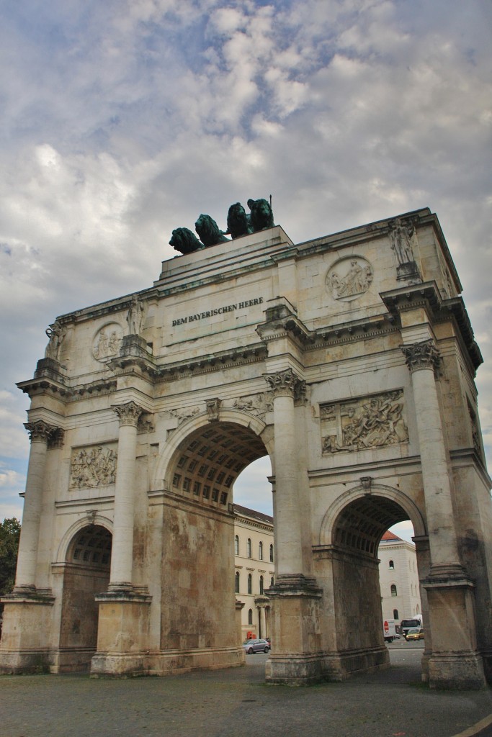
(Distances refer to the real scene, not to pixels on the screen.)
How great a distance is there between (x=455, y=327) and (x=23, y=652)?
20479 mm

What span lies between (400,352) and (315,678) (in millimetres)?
11036

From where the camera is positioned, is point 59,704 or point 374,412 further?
point 374,412

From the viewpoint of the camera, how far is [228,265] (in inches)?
1126

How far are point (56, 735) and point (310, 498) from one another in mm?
12732

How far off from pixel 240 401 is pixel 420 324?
7704 millimetres

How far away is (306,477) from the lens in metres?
22.6

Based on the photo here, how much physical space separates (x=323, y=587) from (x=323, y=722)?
30.1 feet

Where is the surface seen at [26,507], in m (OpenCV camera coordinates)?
(-9.35, 5.90, 27.08)

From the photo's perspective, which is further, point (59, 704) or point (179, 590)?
point (179, 590)

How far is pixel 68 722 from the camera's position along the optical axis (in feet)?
41.5

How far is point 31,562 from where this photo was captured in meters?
26.4

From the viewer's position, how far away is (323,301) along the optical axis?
25.0m

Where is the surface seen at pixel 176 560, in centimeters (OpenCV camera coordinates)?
(-276, 765, 2536)

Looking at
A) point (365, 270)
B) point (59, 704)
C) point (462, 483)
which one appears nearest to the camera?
point (59, 704)

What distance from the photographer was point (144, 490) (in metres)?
25.5

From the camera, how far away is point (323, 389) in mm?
23641

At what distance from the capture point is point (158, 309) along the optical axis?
29.0 m

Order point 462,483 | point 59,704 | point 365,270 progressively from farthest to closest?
point 365,270
point 462,483
point 59,704

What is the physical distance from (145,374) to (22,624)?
36.0ft

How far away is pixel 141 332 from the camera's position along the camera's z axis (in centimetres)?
2800

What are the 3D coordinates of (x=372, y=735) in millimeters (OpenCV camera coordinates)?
(2129, 6162, 10680)

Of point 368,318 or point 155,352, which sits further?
point 155,352
